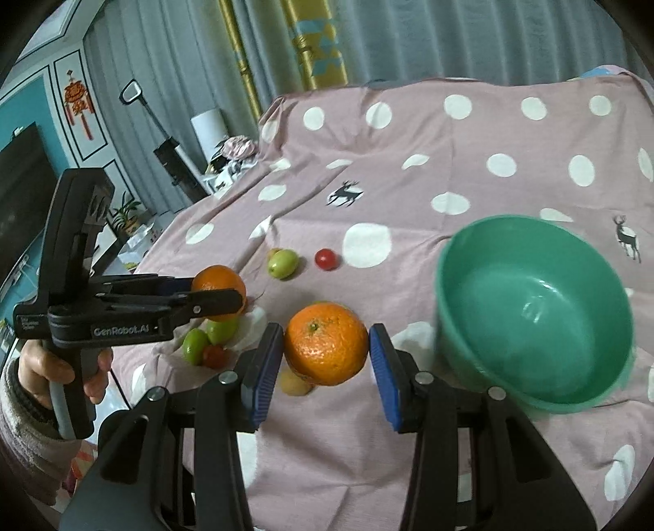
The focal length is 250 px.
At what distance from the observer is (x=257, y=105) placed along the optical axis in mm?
1030

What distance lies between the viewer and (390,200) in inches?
16.69

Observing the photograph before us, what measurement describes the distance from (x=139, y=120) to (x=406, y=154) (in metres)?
2.020

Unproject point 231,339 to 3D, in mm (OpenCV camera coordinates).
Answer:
(-119, 88, 281)

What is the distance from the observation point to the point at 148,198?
1.891 meters

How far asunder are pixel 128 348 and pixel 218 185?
624 millimetres

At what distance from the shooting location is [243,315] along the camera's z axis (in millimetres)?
306

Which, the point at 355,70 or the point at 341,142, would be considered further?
the point at 355,70

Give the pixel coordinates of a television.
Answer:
(20, 192)

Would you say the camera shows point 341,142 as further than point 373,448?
Yes

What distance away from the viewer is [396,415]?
66 mm

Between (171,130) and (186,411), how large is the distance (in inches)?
74.12

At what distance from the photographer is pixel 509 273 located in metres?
0.233

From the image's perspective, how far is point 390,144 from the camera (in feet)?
1.840

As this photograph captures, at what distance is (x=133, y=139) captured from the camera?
1.425 m

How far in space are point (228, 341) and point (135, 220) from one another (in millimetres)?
2374

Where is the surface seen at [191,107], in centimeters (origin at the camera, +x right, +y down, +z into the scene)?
(-84.4, -98.4, 114.1)

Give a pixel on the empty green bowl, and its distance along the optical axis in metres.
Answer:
(535,319), 0.196 metres

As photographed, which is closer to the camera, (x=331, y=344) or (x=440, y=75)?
(x=331, y=344)
